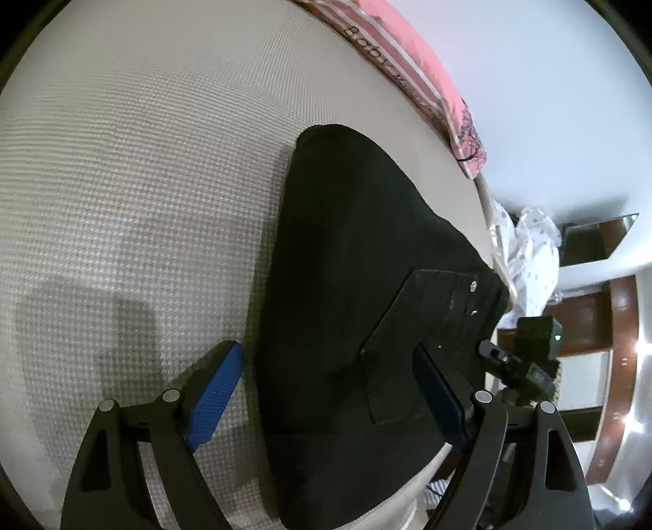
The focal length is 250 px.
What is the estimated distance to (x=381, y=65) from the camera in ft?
0.91

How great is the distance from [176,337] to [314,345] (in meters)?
0.07

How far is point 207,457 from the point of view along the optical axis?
9.5 centimetres

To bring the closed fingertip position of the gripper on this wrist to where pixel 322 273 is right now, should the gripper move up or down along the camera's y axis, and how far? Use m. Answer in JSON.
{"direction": "up", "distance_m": 0.036}

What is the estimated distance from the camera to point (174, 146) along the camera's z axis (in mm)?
103

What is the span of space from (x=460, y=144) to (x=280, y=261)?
507mm

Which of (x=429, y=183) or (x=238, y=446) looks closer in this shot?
(x=238, y=446)

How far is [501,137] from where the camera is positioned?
55.7 cm

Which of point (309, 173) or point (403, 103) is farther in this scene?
point (403, 103)

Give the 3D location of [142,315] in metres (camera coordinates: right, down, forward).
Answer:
(-0.082, 0.017, 0.089)

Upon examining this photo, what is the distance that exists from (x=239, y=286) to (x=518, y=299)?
1165 mm

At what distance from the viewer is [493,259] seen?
727mm

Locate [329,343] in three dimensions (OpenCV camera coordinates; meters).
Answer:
(0.001, 0.034, 0.125)

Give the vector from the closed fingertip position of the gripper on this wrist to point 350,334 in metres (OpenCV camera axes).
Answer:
(0.013, -0.004, 0.001)

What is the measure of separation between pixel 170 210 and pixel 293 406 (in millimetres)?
115

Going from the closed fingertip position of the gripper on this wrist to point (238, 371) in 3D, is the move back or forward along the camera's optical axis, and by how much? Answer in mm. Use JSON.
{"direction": "back", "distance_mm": 25}

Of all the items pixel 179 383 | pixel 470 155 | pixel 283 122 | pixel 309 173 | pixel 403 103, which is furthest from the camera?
pixel 470 155

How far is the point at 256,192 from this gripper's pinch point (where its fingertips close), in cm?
9.3

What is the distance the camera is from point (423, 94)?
12.52 inches

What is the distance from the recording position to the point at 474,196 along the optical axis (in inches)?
21.79

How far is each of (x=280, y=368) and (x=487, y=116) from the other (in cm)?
79.4

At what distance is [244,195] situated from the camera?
5.17 inches

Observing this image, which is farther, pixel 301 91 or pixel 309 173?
pixel 301 91

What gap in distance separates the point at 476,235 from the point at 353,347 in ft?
1.58

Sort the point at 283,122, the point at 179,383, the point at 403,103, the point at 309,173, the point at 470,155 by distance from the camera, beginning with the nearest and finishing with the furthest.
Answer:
the point at 179,383
the point at 309,173
the point at 283,122
the point at 403,103
the point at 470,155

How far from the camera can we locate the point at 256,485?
109 millimetres

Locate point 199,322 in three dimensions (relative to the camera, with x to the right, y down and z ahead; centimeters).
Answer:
(-6.1, 2.2, 10.9)
